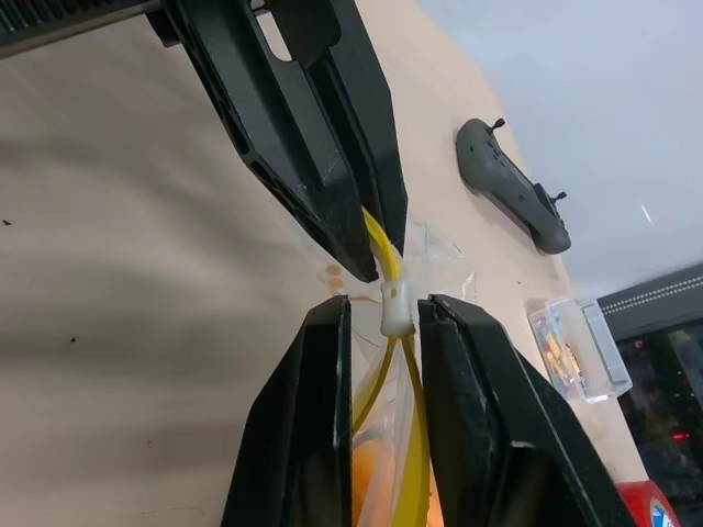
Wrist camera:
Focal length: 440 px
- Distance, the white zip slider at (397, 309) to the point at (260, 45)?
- 6 centimeters.
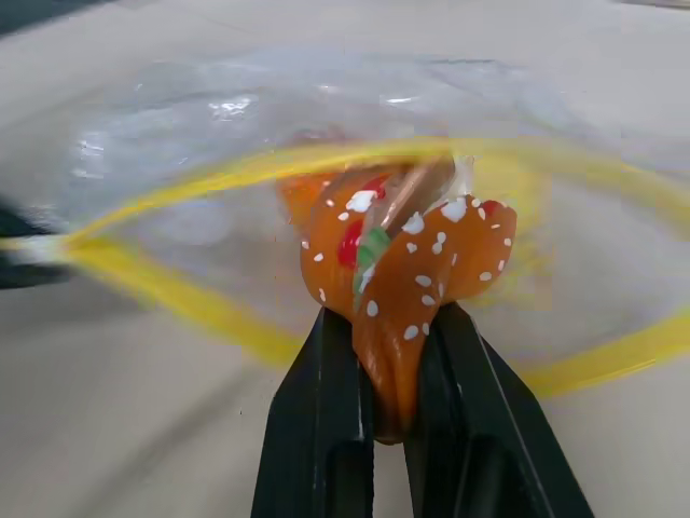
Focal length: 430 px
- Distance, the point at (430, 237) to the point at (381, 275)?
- 1 centimeter.
